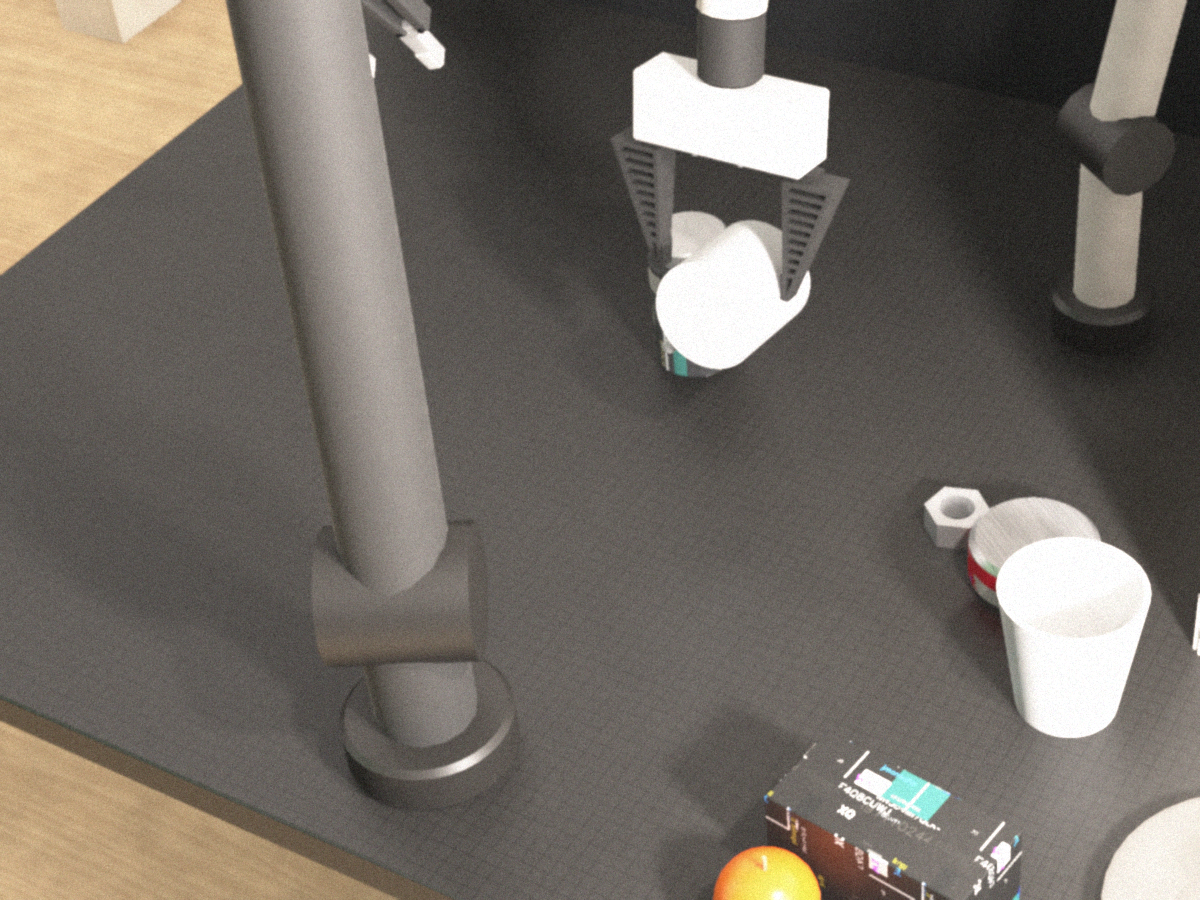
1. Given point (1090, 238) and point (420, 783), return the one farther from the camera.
point (1090, 238)
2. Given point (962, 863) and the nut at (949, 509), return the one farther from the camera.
the nut at (949, 509)
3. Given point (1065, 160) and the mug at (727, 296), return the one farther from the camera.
point (1065, 160)
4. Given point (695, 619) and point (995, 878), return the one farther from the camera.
point (695, 619)
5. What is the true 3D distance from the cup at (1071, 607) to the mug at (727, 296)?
0.30 m
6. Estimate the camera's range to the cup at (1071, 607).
1.37 m
